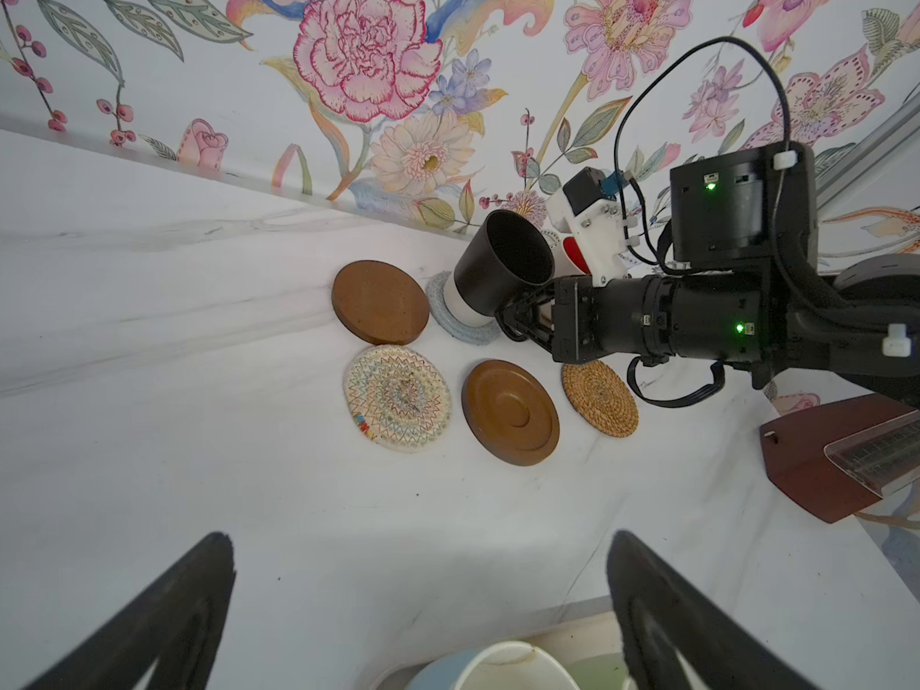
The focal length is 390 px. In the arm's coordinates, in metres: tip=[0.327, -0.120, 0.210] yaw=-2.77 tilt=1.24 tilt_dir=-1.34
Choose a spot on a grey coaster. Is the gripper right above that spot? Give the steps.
Grey coaster: pixel (448, 325)
Going straight down, the gripper lands at: (301, 649)
Gap right in the image ≈ 0.106 m
Gap up in the image ≈ 0.277 m
Image right, in the arm's axes = (cos(yaw), sin(yaw)) = (cos(-2.77), sin(-2.77)) = (-0.932, -0.363)
Image up, in the arm's axes = (-sin(yaw), cos(yaw)) = (0.363, -0.932)
Move = gap right × image right + gap up × image up = 0.106 × (-0.932, -0.363) + 0.277 × (0.363, -0.932) = (0.002, -0.297) m
Target = tip + move = (0.327, -0.120) + (0.002, -0.297) = (0.329, -0.417) m
Distance to move = √(0.002² + (-0.297)²) = 0.297 m
Lined up (within 0.02 m)? 0.297 ≥ 0.02, so no
